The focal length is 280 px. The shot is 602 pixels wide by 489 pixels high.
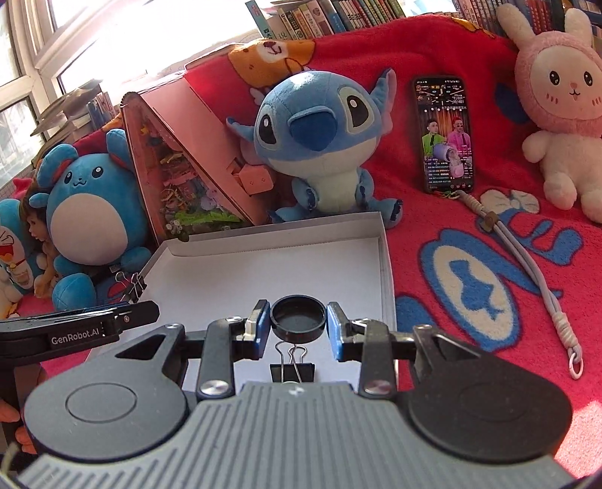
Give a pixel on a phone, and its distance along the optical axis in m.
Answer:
[444, 132], 0.321 m

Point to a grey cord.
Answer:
(527, 263)

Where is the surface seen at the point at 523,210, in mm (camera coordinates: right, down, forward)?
(279, -35, 261)

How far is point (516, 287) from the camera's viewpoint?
0.197 m

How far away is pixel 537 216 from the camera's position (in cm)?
24.4

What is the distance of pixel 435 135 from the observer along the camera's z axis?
32.7 cm

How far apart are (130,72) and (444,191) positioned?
2.138 feet

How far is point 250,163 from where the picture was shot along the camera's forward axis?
1.154 feet

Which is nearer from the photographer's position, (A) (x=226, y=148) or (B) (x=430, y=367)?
(B) (x=430, y=367)

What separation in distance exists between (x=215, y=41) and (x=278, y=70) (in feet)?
0.989

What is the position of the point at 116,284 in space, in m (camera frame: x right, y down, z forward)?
(-0.290, 0.072, 0.380)

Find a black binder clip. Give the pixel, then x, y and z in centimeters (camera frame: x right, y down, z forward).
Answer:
[292,367], at (-0.3, 9.7, 19.7)

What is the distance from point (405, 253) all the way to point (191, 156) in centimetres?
25.7

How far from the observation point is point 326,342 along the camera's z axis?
22.3cm

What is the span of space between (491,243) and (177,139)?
0.365 m

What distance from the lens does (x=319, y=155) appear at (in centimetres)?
27.6

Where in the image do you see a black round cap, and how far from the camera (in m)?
(298, 318), 0.147 m

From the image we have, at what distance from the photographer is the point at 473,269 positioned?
0.232 m

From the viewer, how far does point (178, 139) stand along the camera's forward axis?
28.3cm

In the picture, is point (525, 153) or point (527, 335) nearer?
point (527, 335)

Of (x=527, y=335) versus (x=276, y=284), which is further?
(x=276, y=284)
